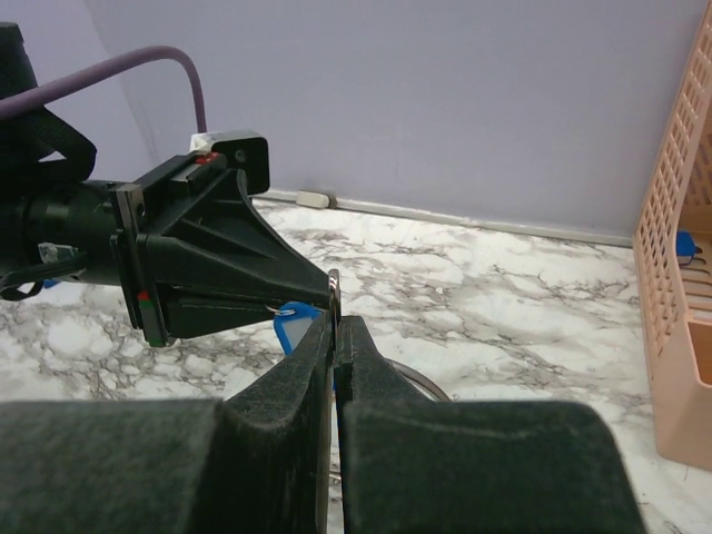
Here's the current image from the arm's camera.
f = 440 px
Depth of the blue-tagged key seen at (295,326) from the viewer? 0.193 metres
distance from camera to the surface at (338,132)? 0.657 metres
Please report the distance between the lens and the surface at (487,75). 0.523 metres
